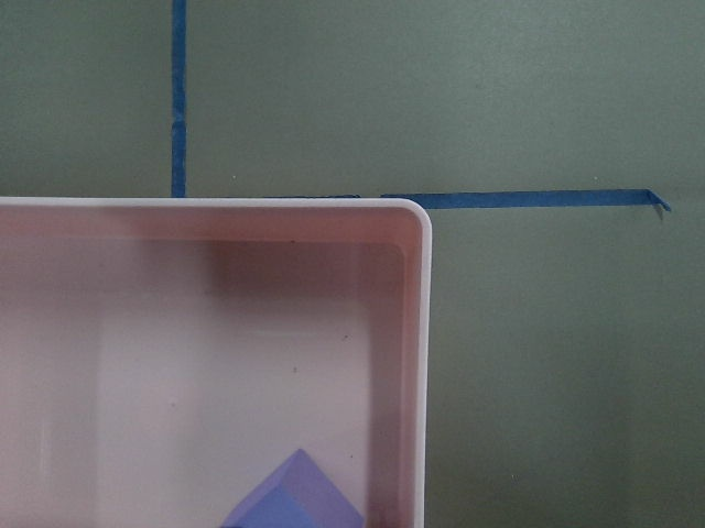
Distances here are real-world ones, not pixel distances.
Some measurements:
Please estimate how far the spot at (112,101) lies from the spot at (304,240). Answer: 172 mm
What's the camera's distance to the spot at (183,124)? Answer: 355 mm
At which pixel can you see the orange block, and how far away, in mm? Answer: I'd need a view that shows the orange block, and this one doesn't.
